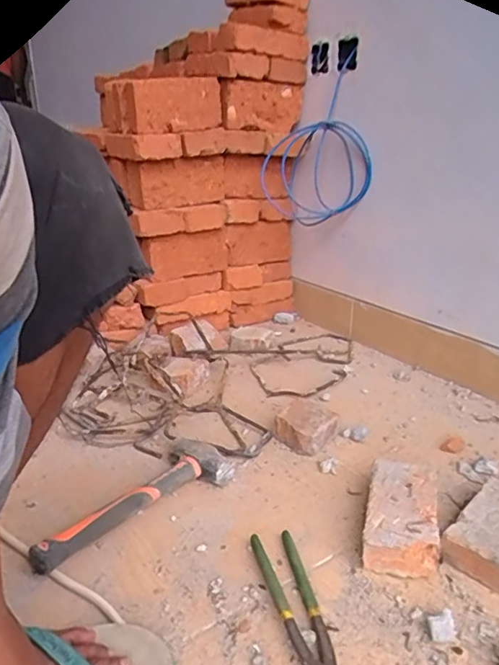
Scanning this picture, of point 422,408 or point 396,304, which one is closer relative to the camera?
point 422,408

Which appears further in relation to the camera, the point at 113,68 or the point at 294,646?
the point at 113,68

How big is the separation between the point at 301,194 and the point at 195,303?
0.329 meters

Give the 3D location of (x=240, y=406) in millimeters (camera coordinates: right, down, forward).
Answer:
(-16, 128, 933)

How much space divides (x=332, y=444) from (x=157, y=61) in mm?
946

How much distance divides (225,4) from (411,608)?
1.128m

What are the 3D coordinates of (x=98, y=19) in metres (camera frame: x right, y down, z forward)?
(-0.433, -0.899, 1.544)

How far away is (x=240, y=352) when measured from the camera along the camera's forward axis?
113.0 centimetres

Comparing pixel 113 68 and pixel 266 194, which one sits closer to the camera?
pixel 266 194

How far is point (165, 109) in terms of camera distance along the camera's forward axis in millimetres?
1017

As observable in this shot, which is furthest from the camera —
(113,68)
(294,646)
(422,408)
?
(113,68)

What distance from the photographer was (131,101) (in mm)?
1006

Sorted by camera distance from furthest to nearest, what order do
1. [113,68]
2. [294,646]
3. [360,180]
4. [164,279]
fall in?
[113,68], [164,279], [360,180], [294,646]

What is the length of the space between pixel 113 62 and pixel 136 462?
3.919ft

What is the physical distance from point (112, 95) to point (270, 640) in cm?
96.5

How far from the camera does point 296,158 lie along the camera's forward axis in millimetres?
1110

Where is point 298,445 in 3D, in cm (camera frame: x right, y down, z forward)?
(7.4, 17.2, 82.0)

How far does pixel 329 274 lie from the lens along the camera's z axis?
4.022ft

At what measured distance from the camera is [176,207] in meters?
1.106

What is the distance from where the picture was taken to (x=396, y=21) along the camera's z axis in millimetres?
854

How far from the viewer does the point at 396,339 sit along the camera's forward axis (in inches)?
43.63

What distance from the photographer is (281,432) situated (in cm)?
84.5

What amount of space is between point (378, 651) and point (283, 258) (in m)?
0.901
